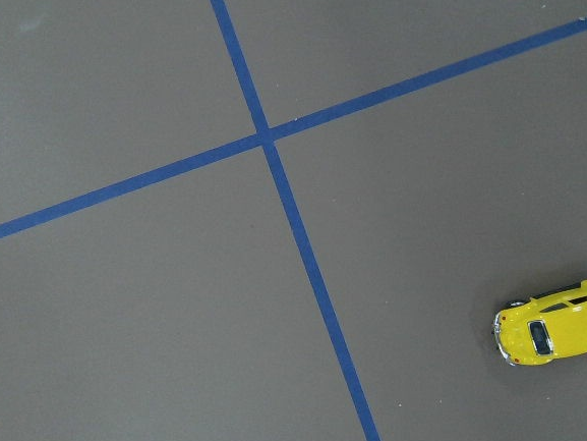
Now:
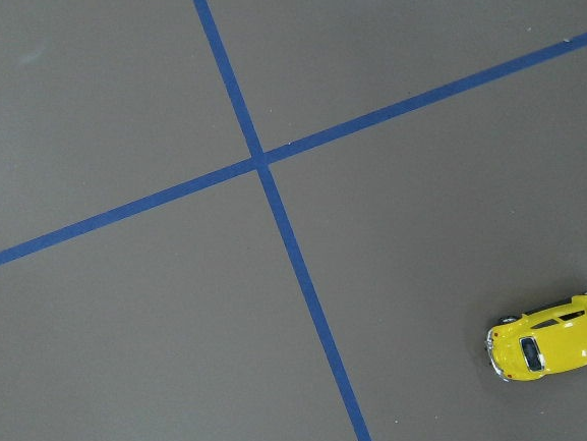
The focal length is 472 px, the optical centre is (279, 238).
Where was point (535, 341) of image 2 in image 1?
[544, 325]
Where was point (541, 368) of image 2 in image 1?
[550, 352]
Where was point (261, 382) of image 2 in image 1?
[264, 363]
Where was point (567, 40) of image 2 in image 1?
[582, 18]
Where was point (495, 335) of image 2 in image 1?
[503, 319]
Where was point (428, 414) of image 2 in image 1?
[433, 398]
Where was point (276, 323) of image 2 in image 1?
[279, 303]
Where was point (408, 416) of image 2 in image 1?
[412, 399]
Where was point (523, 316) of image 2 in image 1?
[531, 299]
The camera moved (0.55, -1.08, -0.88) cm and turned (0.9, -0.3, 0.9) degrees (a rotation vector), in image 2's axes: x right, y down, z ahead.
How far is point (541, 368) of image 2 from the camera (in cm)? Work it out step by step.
In image 1: (550, 352)
Lens distortion: small
With the camera's turn undone = (550, 352) rotated by (-0.9, 0.3, -0.9) degrees = (556, 356)
Disparity in x = 556 - 541 = 15 px
Pixels from centre = 556 - 279 = 277 px
Depth = (focal length * move right - pixels from centre * move ahead) / disparity = (472 * 0.55 - 277 * (-0.88)) / 15 = (259.6 - (-243.76)) / 15 = 503.36 / 15 = 33.6 cm
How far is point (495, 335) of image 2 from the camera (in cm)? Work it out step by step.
In image 1: (503, 319)
Lens distortion: small
With the camera's turn undone = (503, 319) rotated by (-0.9, 0.3, -0.9) degrees = (508, 323)
Disparity in x = 508 - 495 = 13 px
Pixels from centre = 508 - 279 = 229 px
Depth = (focal length * move right - pixels from centre * move ahead) / disparity = (472 * 0.55 - 229 * (-0.88)) / 13 = (259.6 - (-201.52)) / 13 = 461.12 / 13 = 35.5 cm
